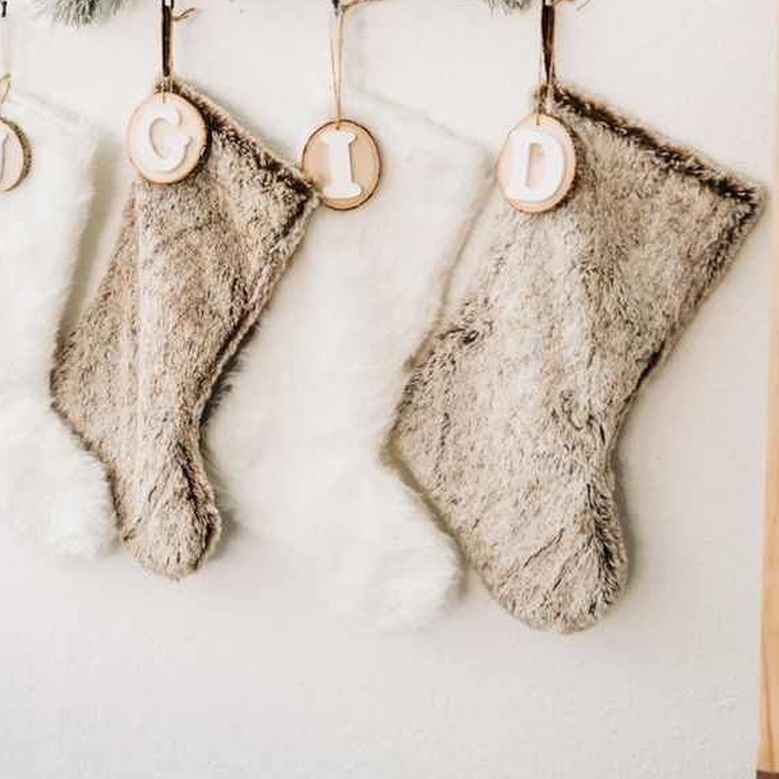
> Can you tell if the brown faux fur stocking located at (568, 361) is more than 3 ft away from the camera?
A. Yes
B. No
A
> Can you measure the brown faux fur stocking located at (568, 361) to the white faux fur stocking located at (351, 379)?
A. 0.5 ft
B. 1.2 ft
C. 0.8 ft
C
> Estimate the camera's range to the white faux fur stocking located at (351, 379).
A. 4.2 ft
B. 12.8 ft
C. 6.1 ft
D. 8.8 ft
C
